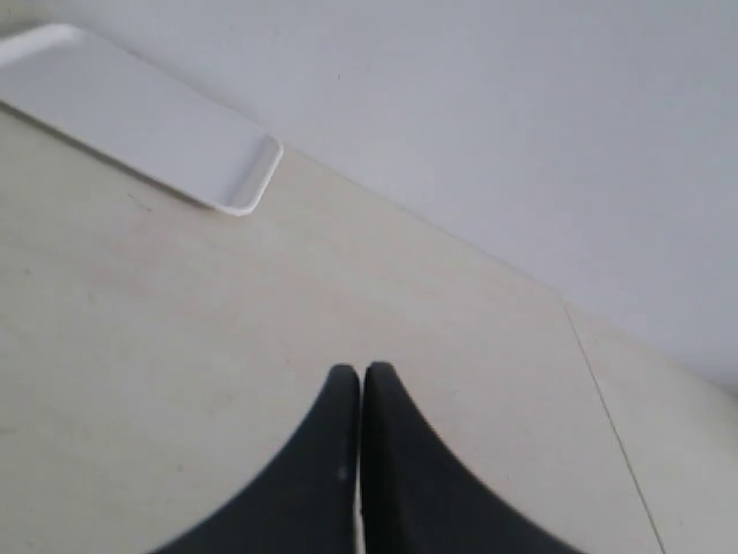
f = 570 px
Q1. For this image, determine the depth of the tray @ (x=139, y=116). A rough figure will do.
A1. About 54 cm.

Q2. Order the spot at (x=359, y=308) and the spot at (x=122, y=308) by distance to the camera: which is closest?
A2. The spot at (x=122, y=308).

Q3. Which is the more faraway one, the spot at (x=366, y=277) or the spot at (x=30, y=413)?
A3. The spot at (x=366, y=277).

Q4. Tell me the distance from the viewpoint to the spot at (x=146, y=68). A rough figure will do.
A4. About 62 cm.

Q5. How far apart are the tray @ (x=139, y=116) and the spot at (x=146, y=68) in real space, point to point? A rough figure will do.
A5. About 11 cm.

